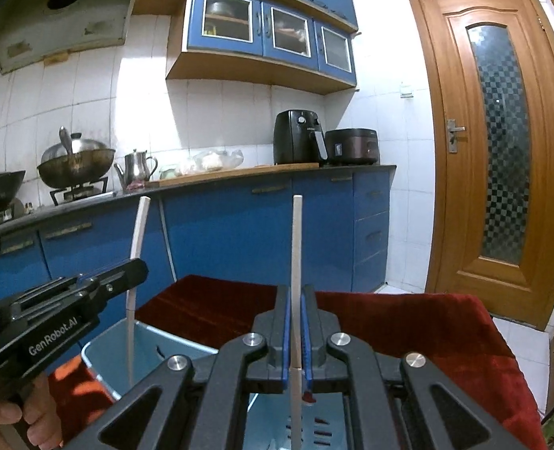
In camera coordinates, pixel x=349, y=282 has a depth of 1.22 metres.
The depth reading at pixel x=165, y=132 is 1.02 metres.
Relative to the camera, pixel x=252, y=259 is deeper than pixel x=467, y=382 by 0.68 metres.
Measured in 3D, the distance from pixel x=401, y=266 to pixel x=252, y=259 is 1.04 metres.
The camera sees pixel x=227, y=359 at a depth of 0.07 metres.
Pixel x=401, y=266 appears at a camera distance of 1.38 metres.
